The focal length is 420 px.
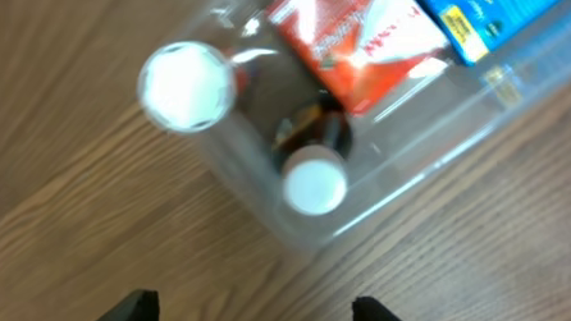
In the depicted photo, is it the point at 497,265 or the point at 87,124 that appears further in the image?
the point at 497,265

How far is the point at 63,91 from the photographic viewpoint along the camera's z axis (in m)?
0.303

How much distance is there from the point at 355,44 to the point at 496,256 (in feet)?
0.668

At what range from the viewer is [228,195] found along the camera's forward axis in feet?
1.061

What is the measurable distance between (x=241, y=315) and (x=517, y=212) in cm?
23.3

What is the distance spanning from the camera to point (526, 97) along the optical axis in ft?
0.975

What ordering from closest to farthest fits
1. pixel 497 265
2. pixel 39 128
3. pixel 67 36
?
1. pixel 67 36
2. pixel 39 128
3. pixel 497 265

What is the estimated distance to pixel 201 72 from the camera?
0.509 ft

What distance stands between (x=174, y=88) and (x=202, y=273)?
0.737ft

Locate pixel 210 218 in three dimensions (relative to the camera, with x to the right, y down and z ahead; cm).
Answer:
(-6.0, 4.6, 32.9)

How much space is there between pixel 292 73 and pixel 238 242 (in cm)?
14.0

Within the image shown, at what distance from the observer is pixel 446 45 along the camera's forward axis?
0.254m

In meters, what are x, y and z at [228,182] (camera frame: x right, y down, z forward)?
(-0.045, 0.017, 0.320)

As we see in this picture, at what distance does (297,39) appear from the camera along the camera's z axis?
0.254 metres

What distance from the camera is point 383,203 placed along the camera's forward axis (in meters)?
0.322

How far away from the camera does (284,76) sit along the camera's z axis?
297 millimetres

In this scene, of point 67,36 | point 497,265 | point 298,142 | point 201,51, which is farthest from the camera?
point 497,265

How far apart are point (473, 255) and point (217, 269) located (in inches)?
8.00

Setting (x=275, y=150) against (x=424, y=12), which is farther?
(x=275, y=150)

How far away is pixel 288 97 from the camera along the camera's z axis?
30.1 cm

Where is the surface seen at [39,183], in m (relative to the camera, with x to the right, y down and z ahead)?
(-0.202, 0.019, 0.325)

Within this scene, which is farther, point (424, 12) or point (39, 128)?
point (39, 128)

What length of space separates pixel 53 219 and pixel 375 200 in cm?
26.4
